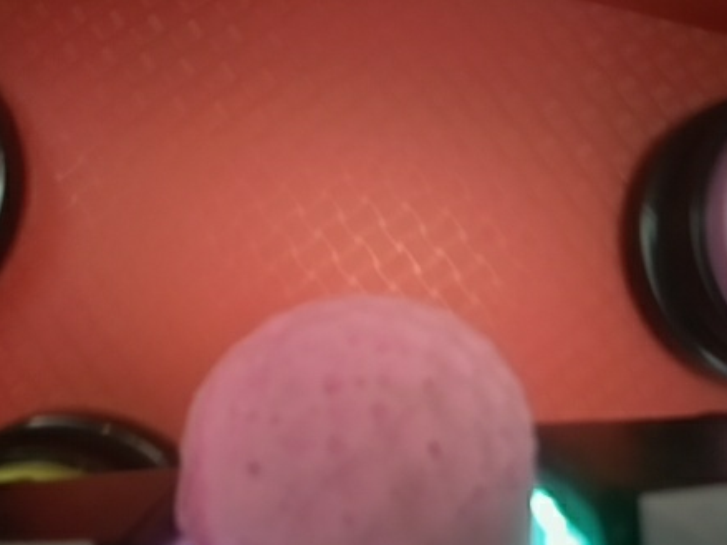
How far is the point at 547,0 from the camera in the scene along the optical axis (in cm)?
16.2

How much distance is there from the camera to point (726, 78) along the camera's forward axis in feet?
0.535

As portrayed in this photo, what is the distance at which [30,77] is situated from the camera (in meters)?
0.153

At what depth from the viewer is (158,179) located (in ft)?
0.501

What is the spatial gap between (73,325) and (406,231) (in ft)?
0.315

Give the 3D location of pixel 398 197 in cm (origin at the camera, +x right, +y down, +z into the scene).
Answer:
(1.0, -2.1, 15.5)

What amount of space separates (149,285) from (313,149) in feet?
0.193

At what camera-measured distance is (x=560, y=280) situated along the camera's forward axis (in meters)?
0.156

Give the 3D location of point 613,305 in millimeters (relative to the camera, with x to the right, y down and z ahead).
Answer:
(72, 9, 156)

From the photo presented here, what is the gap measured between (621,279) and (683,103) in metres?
0.057

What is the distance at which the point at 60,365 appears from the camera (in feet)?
0.482

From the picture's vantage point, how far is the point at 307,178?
155 mm

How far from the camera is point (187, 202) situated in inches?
6.00

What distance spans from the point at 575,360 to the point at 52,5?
18.2cm

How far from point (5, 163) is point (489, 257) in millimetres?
135

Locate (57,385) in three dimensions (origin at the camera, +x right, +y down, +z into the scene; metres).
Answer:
(-0.085, 0.031, 0.146)

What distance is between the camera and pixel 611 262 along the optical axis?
0.157 meters

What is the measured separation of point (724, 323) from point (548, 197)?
0.188ft
